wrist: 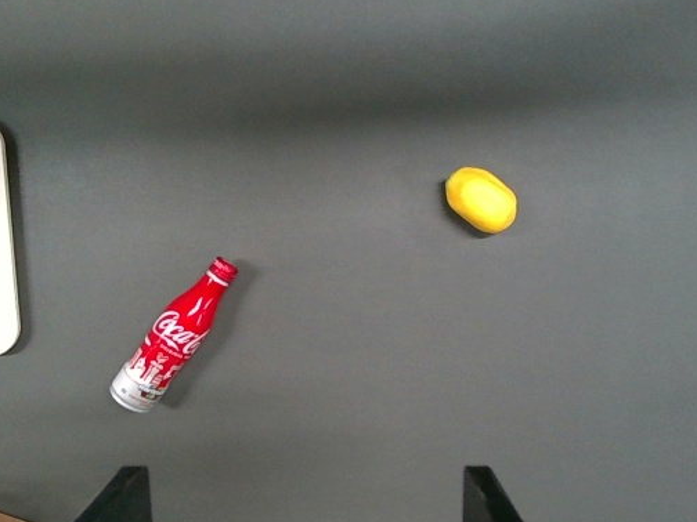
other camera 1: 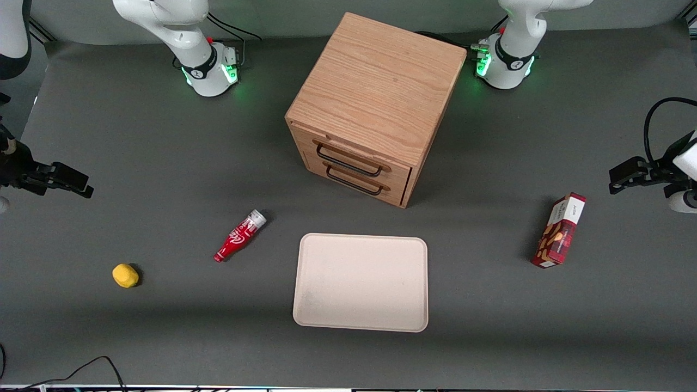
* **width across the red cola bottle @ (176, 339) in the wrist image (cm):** 5.2
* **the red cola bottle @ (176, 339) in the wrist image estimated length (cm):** 19.7
